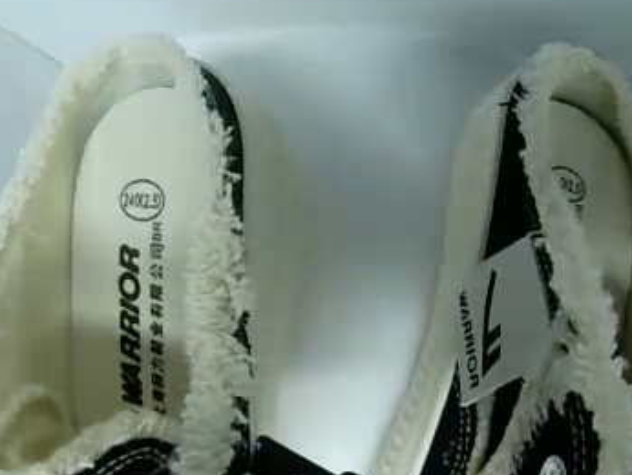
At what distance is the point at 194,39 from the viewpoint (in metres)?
0.155

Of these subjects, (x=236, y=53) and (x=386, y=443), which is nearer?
(x=386, y=443)

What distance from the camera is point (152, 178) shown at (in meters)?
0.105

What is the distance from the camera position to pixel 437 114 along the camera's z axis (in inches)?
5.72

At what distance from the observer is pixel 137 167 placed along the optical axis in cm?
10.5

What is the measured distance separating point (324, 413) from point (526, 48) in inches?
7.09

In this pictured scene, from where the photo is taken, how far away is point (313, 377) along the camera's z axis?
0.449ft

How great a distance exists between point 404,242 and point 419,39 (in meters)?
0.089

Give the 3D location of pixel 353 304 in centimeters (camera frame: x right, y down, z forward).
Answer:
(1.4, 2.4, 13.9)

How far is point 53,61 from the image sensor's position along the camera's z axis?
15.7 cm

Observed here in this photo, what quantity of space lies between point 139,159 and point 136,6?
0.091 m

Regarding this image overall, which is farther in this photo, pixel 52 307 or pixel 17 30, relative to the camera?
pixel 17 30

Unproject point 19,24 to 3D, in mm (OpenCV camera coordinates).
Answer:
(-126, -109, 119)

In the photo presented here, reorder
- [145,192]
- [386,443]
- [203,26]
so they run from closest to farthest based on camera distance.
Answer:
[145,192] → [386,443] → [203,26]

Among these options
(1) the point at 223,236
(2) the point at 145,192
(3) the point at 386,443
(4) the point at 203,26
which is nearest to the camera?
(1) the point at 223,236

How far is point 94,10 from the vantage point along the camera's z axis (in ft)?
0.435

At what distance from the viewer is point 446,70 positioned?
147 millimetres

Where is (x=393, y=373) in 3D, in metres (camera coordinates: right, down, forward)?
(0.030, 0.049, 0.135)

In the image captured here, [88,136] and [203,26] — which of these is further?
[203,26]

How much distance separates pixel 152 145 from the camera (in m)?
0.105

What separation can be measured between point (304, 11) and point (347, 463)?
18.6cm

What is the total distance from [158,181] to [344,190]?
6.8 cm
